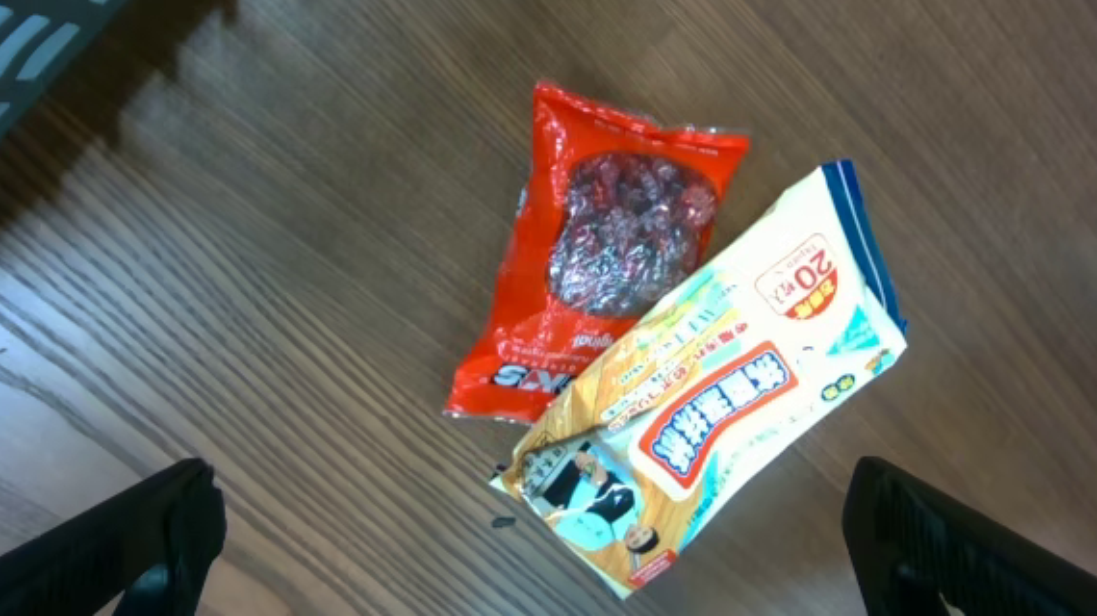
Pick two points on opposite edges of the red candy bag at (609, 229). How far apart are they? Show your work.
Real size ≈ 12.7 cm
Opposite edges: (566, 384), (641, 117)
Size in the image = √((641 − 566)² + (384 − 117)²) = 277 px
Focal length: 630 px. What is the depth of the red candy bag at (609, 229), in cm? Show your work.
Distance = focal length × real size / size in the image = 630 × 12.7 / 277 = 28.9 cm
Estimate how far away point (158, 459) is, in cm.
29.5
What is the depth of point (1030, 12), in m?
0.33
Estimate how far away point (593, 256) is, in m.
0.28
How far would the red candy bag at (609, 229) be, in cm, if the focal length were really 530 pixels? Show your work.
Distance = focal length × real size / size in the image = 530 × 12.7 / 277 = 24.3 cm
